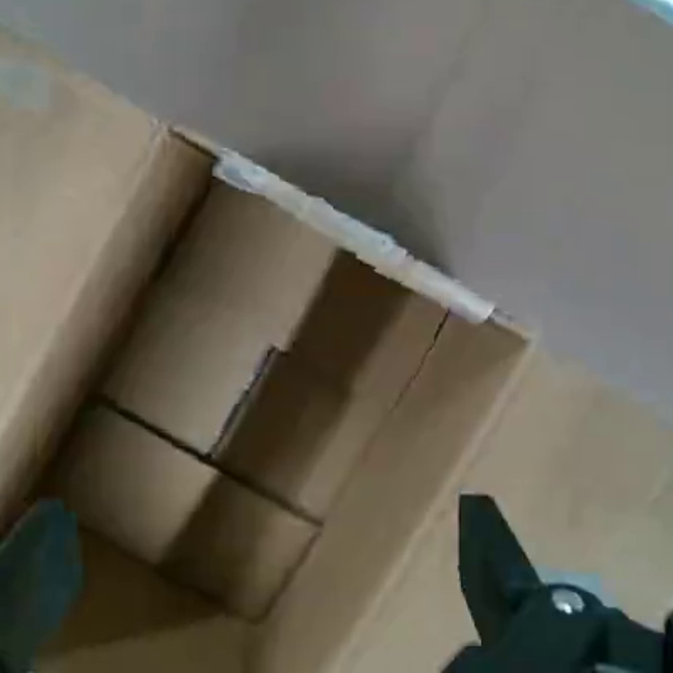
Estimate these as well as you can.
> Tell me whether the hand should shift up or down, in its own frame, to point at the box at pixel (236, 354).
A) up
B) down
B
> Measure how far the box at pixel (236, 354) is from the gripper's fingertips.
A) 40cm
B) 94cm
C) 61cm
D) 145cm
A
